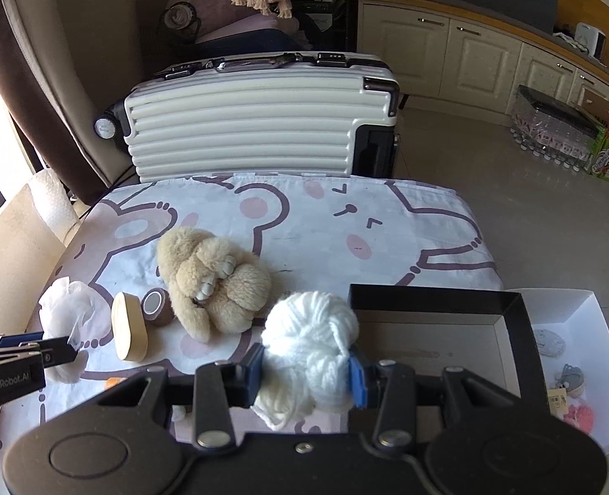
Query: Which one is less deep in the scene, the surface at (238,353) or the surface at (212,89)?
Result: surface at (238,353)
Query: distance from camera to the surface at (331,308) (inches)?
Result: 5.2
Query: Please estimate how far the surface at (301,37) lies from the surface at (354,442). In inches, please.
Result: 41.8
